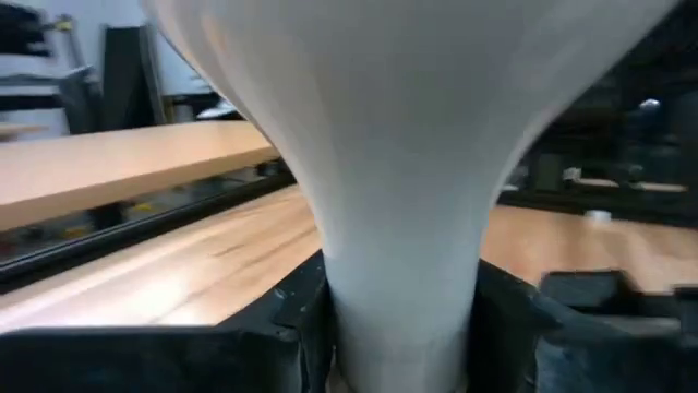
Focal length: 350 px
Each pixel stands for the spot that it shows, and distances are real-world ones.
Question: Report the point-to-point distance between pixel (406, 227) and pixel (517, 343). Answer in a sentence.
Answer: The distance from pixel (406, 227) to pixel (517, 343) is 0.028 meters.

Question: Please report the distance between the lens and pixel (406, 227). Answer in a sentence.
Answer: From the viewpoint of this photo, pixel (406, 227) is 0.062 meters away.

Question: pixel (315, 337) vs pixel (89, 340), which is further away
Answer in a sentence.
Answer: Of pixel (315, 337) and pixel (89, 340), the one with the larger depth is pixel (315, 337).

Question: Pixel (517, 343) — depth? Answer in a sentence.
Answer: The distance from the camera to pixel (517, 343) is 0.062 meters.

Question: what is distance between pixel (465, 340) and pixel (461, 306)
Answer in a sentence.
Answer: Between pixel (465, 340) and pixel (461, 306), the distance is 0.011 meters.

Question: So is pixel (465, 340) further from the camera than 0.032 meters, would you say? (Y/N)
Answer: Y.

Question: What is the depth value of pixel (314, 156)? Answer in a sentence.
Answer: The distance between the lens and pixel (314, 156) is 0.060 meters.

